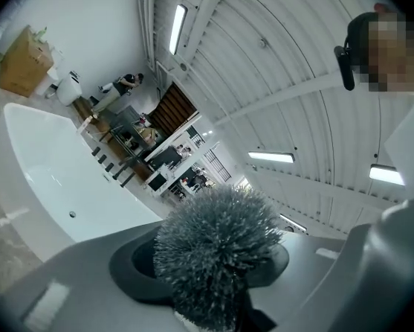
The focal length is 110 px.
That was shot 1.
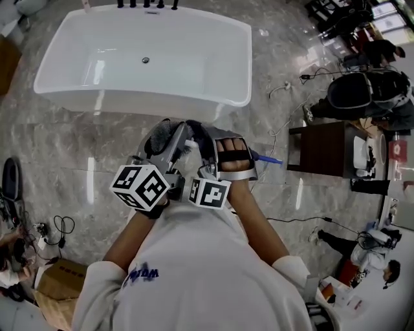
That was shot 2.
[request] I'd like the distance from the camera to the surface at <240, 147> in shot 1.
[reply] About 11.5 feet.
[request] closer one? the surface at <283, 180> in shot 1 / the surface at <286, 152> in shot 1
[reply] Pretty sure it's the surface at <286, 152> in shot 1.
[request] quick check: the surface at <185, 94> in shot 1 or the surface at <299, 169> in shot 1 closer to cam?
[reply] Going with the surface at <299, 169> in shot 1.
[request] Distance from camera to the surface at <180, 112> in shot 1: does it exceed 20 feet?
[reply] No.
